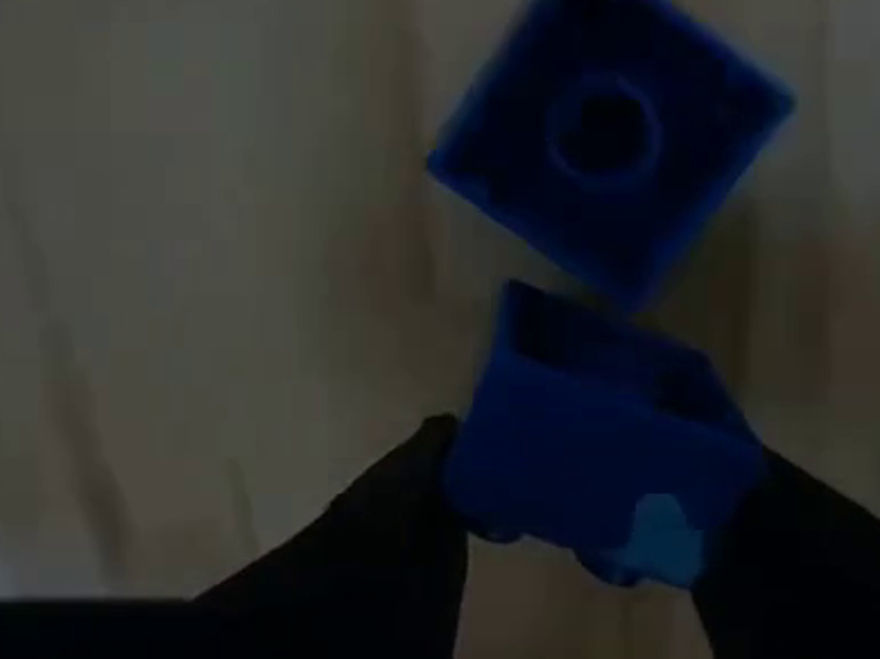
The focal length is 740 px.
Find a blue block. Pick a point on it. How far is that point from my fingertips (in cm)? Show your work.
Where the fingertips would meet: at (581, 456), depth ≈ 11.0 cm
Blue block: at (616, 118), depth ≈ 8.5 cm
Ahead = object depth - fingertip depth = 8.5 - 11.0 = -2.5 cm
Right of the fingertips ≈ 0.2 cm
Down from the fingertips ≈ -4.3 cm
Total distance = √(ahead² + right² + down²) = √((-2.5)² + 0.2² + (-4.3)²) = 5.0 cm
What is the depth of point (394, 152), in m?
0.111
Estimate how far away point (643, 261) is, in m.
0.087
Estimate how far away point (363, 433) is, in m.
0.125
